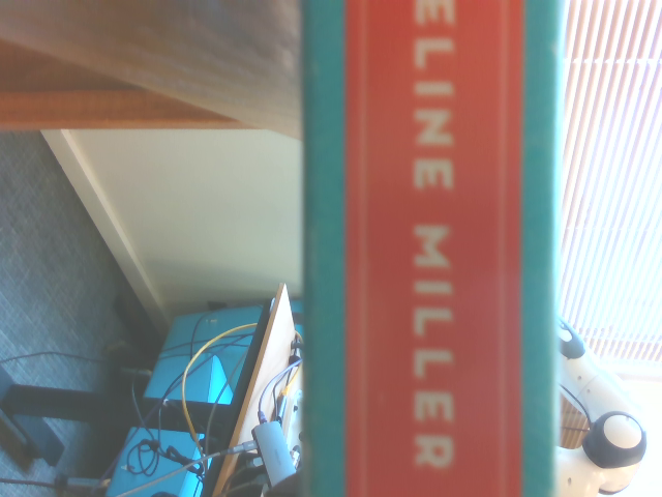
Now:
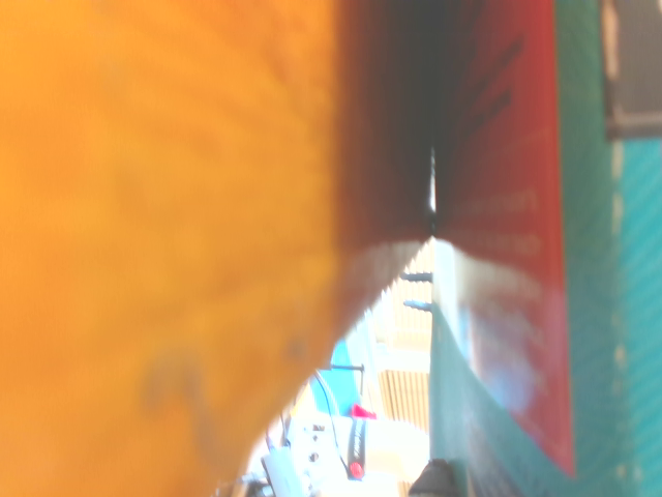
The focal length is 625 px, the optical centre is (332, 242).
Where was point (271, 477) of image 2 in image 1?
[261, 449]
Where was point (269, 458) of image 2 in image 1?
[260, 429]
